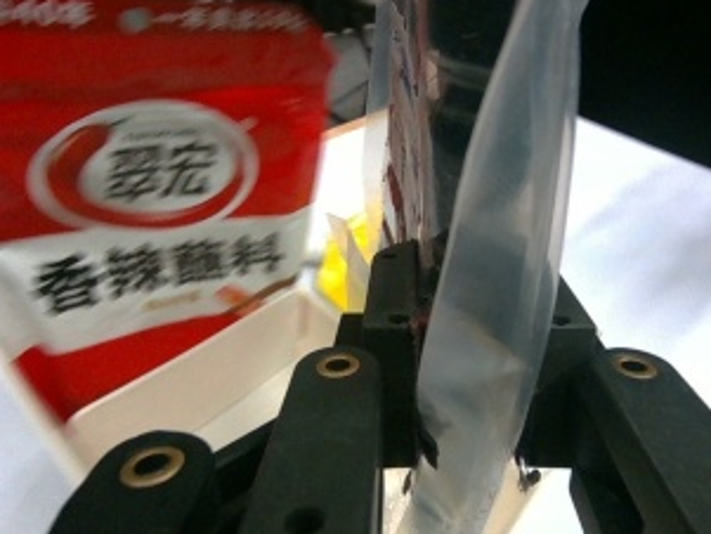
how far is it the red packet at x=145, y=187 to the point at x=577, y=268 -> 33.7 centimeters
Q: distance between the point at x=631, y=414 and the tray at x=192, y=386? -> 25.5 centimeters
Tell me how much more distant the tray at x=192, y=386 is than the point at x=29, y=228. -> 5.7 centimeters
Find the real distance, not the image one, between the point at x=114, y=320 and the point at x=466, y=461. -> 22.7 centimeters
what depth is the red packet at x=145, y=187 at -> 23.3 centimeters
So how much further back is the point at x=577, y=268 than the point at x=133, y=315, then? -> 15.2 centimeters
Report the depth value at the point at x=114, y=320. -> 26.2 centimeters
